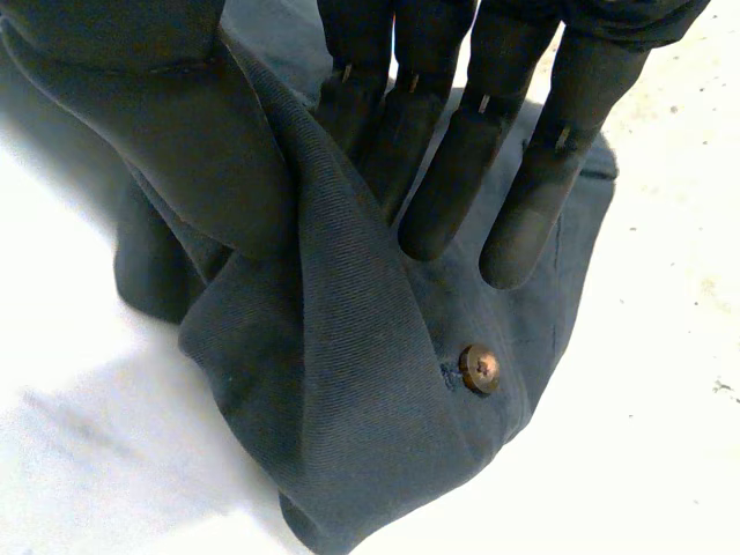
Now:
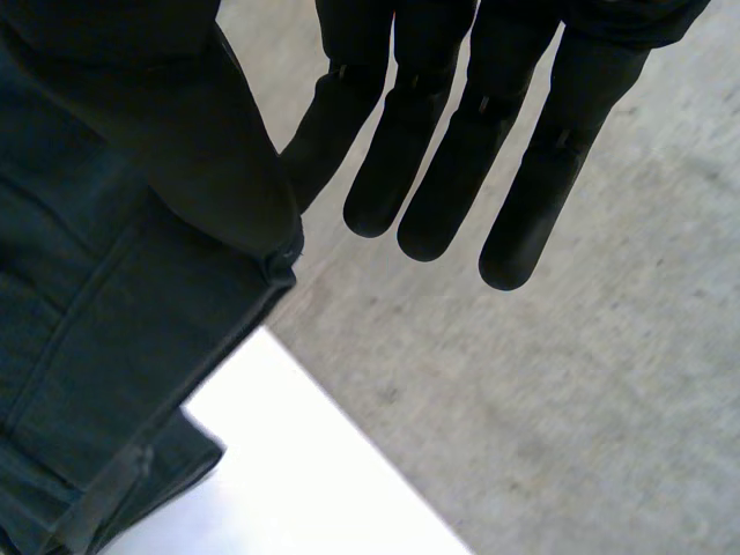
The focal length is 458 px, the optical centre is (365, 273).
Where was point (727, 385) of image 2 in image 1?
out of view
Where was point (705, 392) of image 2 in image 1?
out of view
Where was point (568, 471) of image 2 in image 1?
out of view
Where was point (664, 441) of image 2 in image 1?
out of view
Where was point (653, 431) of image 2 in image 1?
out of view
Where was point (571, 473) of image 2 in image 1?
out of view
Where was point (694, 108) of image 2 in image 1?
out of view
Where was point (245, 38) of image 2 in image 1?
out of view
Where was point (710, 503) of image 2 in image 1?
out of view
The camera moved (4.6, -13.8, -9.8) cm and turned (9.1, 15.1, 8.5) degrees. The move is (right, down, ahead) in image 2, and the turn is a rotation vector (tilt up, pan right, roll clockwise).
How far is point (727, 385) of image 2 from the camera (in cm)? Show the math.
Match in image 1: out of view, so can't triangulate
Estimated depth ≈ 54.3 cm
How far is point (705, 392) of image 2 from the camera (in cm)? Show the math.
Match in image 1: out of view, so can't triangulate
Estimated depth ≈ 54.9 cm
